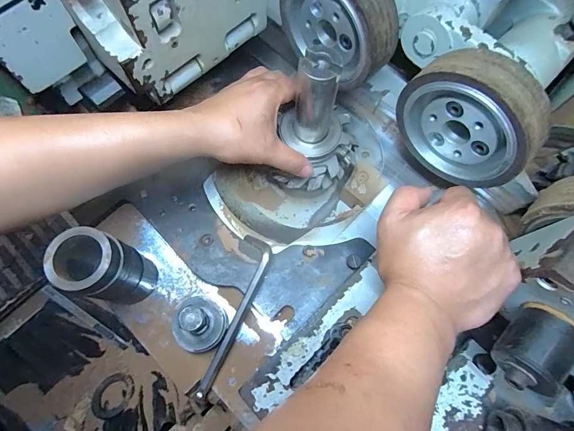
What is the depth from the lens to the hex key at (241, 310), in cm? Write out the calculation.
Edge pixels: (256, 238), (204, 403)
Physical span across the line of sight: about 18.6 cm
Apparent span = sqrt((256 - 204)^2 + (403 - 238)^2) = 173 px
Focal length: about 350 px
Depth = focal length * physical span / apparent span = 350 * 18.6 / 173 = 37.6 cm
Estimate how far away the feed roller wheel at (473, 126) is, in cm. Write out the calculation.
Edge pixels: (396, 117), (550, 117)
Physical span across the line of sight: about 15.6 cm
Apparent span = 550 - 396 = 154 px
Depth = focal length * physical span / apparent span = 350 * 15.6 / 154 = 35.5 cm
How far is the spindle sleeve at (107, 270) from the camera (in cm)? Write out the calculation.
Edge pixels: (44, 254), (158, 276)
Physical span across the line of sight: about 11.5 cm
Apparent span = sqrt((158 - 44)^2 + (276 - 254)^2) = 116 px
Depth = focal length * physical span / apparent span = 350 * 11.5 / 116 = 34.7 cm
